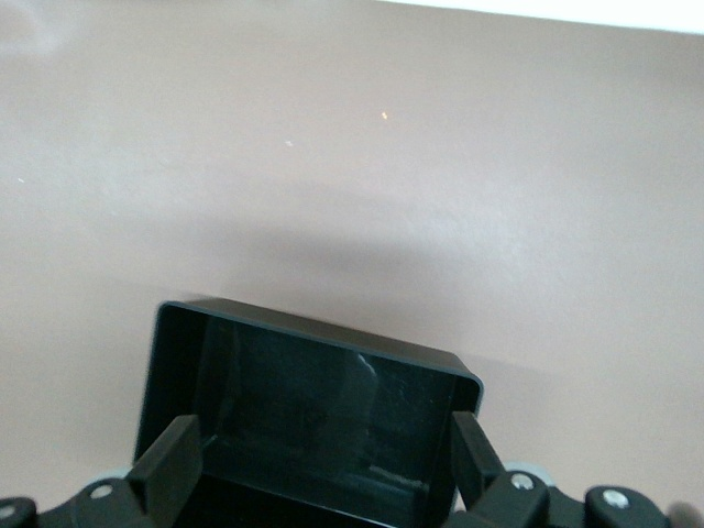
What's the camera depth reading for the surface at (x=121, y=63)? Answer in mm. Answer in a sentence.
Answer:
It's 523 millimeters away.
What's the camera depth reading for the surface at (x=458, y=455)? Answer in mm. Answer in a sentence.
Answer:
It's 137 millimeters away.
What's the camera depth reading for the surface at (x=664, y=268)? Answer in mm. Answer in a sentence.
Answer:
It's 448 millimeters away.
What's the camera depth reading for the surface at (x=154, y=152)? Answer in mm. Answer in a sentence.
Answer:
It's 522 millimeters away.
